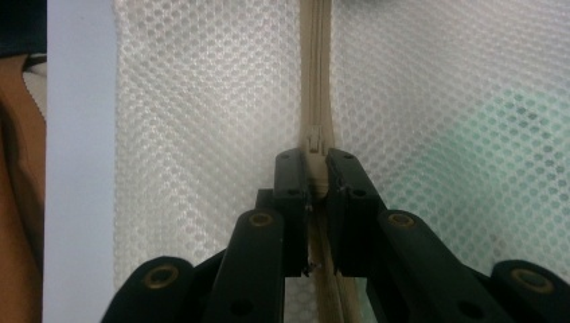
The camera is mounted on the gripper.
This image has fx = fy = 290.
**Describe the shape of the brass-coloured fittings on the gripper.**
round, like rings

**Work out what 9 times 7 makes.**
63

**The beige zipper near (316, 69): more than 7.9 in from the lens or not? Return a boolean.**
false

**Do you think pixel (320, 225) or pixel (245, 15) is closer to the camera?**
pixel (320, 225)

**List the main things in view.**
black gripper, beige zipper, white mesh fabric, brown material

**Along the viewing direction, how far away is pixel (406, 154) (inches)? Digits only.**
4.6

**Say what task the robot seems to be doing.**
working a zipper on a mesh bag

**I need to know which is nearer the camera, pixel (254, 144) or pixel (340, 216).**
pixel (340, 216)

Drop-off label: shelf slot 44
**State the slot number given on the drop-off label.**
44

